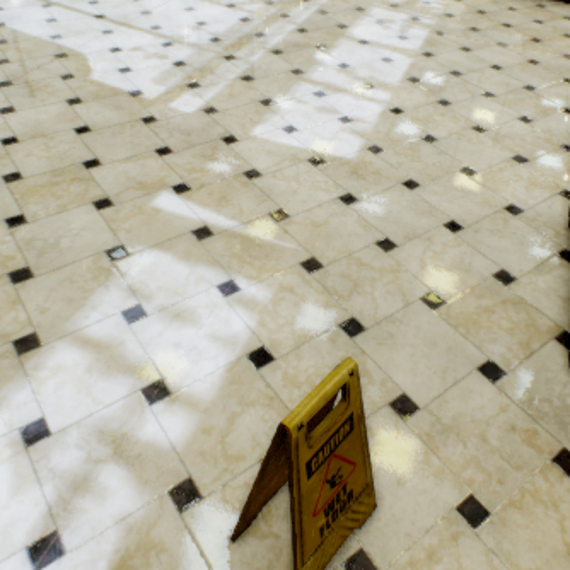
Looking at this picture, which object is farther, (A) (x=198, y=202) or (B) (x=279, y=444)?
(A) (x=198, y=202)

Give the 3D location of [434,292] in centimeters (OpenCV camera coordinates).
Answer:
(74, 3, 267)

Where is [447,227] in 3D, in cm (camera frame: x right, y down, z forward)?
(93, -34, 303)

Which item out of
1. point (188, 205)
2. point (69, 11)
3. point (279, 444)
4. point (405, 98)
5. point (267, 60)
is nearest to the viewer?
point (279, 444)

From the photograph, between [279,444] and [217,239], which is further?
[217,239]

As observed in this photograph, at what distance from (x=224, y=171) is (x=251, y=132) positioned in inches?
20.5

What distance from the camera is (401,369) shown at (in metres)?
2.34

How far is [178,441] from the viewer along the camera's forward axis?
2104 mm

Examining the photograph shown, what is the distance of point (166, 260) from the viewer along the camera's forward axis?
279 centimetres

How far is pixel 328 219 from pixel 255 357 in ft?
3.38

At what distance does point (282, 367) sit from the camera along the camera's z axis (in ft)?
7.67

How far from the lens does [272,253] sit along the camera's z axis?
2.84 meters

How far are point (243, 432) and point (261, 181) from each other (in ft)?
5.47

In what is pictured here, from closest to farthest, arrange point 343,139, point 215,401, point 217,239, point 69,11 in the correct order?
point 215,401, point 217,239, point 343,139, point 69,11

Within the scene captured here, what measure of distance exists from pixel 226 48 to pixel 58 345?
338 cm

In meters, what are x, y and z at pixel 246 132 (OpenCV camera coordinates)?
(-0.26, -1.07, 3.72)

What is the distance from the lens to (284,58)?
15.2ft

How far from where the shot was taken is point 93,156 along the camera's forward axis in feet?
11.3

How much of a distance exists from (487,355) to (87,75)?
365 cm

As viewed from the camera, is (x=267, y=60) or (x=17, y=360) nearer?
(x=17, y=360)

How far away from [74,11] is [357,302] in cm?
458

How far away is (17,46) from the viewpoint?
15.1 feet

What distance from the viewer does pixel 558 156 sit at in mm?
3616
